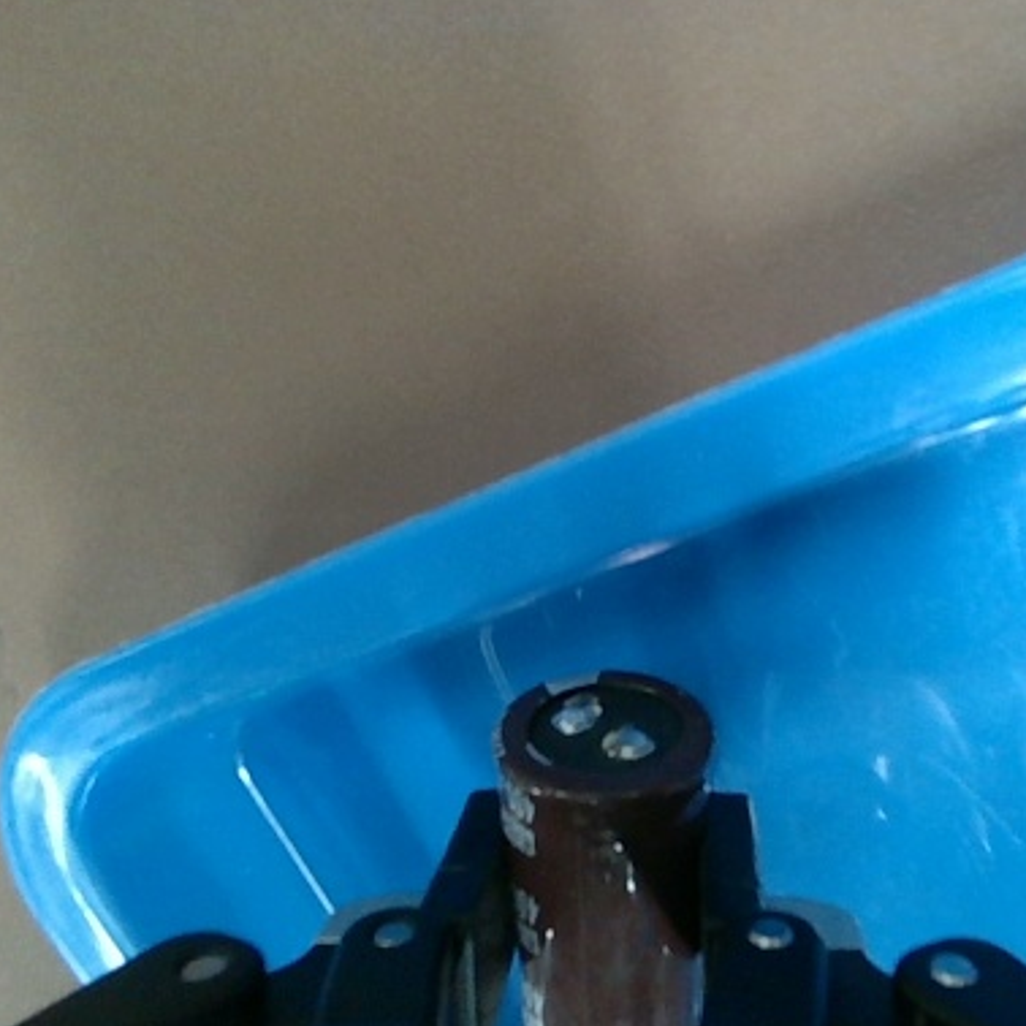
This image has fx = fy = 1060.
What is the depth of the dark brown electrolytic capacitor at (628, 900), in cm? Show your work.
Real span: about 2.4 cm
Endpoints: (515, 909), (704, 894)
Span in the image = sqrt((704 - 515)^2 + (909 - 894)^2) = 190 px
Distance from the camera = focal length * real span / span in the image = 1060 * 2.4 / 190 = 13.4 cm
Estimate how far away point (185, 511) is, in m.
0.173
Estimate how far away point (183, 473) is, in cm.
17.1
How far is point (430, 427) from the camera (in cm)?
16.2
